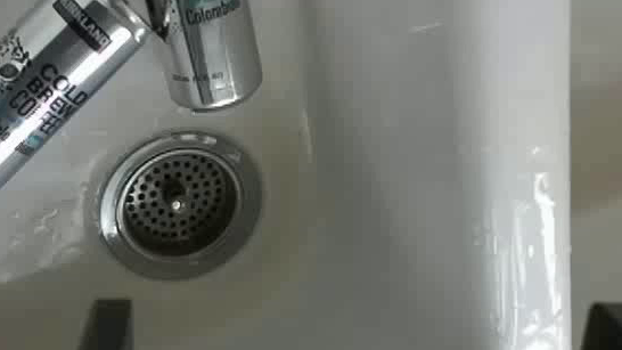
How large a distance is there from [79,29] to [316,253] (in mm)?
243

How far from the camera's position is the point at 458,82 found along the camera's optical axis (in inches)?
15.81

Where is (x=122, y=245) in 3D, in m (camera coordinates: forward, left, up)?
(0.564, 0.130, -0.049)

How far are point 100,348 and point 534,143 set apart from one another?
0.311 meters

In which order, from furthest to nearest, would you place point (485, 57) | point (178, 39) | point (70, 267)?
1. point (70, 267)
2. point (178, 39)
3. point (485, 57)

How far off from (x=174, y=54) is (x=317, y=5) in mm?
93

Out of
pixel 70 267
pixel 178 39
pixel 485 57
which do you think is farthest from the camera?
pixel 70 267

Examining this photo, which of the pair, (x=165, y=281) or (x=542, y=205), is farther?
(x=165, y=281)

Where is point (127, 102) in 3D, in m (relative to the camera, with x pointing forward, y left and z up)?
(0.525, 0.117, 0.046)

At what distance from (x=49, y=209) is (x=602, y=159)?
0.478 metres

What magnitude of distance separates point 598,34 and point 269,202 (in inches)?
11.98

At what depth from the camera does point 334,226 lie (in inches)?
23.04

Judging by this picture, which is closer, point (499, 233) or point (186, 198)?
point (499, 233)

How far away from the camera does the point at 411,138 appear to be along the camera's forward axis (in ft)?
1.506

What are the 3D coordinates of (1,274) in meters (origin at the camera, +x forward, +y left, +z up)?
(0.535, 0.207, -0.066)

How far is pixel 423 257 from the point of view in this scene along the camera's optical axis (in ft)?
1.591

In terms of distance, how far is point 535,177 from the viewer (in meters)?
0.415

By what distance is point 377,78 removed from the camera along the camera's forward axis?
472mm

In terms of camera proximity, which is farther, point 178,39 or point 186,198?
point 186,198

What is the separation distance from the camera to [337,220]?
58.2 cm

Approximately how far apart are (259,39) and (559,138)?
0.199 m

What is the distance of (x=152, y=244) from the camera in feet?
1.878

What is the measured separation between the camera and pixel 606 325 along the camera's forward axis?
0.517ft
